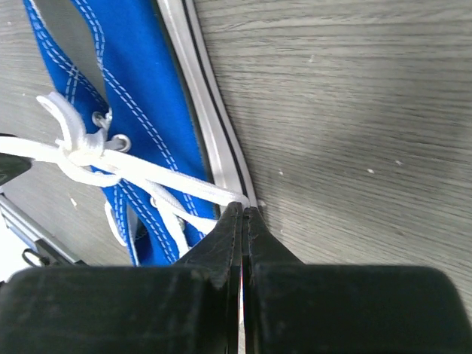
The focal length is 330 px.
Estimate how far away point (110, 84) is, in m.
0.158
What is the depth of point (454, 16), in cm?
9.7
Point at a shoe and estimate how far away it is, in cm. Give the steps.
Pixel: (147, 146)
Edge pixels: (17, 155), (218, 89)
Apparent size = sqrt((218 - 17)^2 + (155 - 89)^2) = 212 px
Physical size: about 10.6 cm
Depth = focal length * physical size / apparent size = 330 * 10.6 / 212 = 16.5 cm
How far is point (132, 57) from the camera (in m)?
0.149
